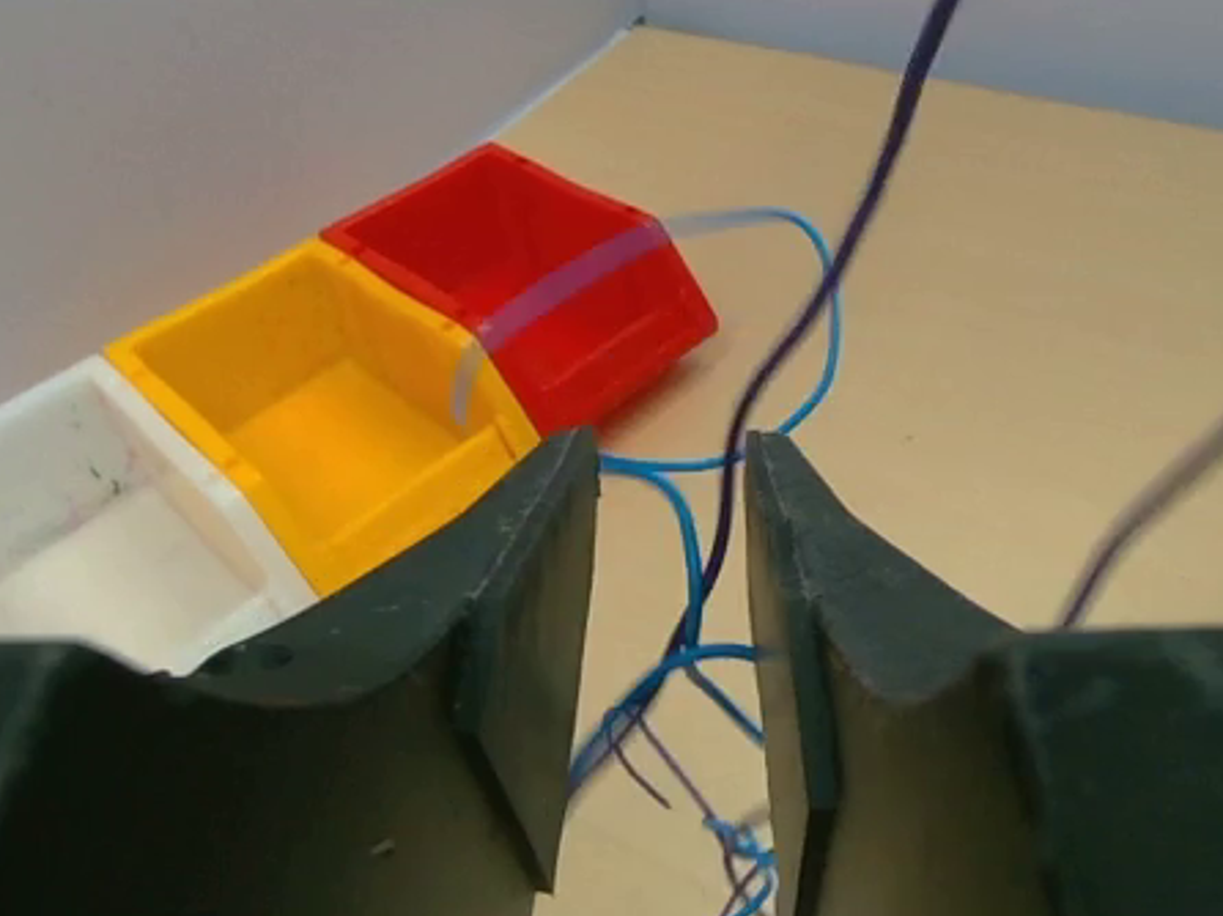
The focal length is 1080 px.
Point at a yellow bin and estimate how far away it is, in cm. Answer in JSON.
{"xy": [308, 377], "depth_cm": 59.2}
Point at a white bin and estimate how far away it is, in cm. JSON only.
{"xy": [64, 514], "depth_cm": 51.8}
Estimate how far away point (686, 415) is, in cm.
56.1
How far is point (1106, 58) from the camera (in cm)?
76.8
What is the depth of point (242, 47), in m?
0.590
